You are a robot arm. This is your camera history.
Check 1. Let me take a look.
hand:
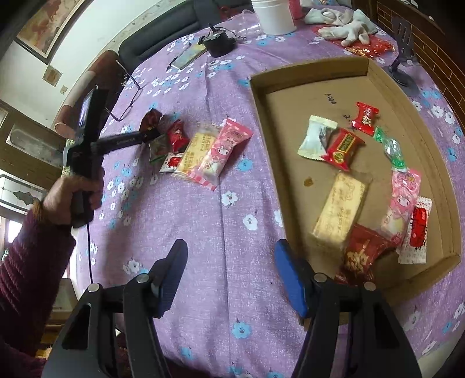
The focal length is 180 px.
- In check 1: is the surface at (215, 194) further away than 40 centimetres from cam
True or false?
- False.
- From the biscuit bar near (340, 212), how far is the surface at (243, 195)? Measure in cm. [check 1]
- 11.2 centimetres.
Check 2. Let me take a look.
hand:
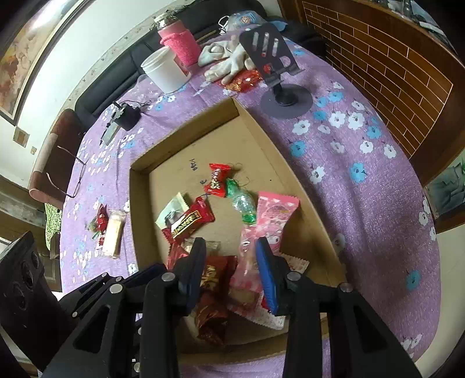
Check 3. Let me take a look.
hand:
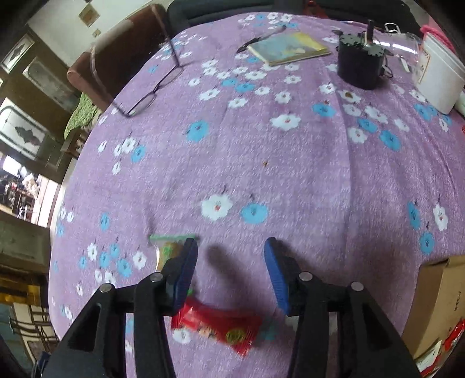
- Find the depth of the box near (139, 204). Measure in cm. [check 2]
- 25.5 centimetres.
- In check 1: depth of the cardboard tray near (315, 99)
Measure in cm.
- 20.3 centimetres.
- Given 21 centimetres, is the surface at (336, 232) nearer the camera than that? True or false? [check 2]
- True.
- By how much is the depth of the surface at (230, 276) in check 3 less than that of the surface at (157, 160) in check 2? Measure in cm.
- 15.6 centimetres.
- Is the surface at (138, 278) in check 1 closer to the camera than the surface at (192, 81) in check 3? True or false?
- True.
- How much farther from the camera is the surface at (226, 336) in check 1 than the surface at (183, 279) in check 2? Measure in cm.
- 8.5 centimetres.
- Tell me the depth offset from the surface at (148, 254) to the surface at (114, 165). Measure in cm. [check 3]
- 5.6 centimetres.
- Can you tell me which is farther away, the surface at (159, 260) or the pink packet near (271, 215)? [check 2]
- The surface at (159, 260).
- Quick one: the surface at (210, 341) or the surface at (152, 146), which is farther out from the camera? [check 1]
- The surface at (152, 146).
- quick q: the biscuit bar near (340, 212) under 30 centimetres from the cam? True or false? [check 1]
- True.
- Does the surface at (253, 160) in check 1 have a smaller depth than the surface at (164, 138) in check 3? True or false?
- False.
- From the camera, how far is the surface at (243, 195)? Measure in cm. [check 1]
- 21.1 centimetres.
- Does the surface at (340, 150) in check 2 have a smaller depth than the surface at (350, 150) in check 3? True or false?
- False.
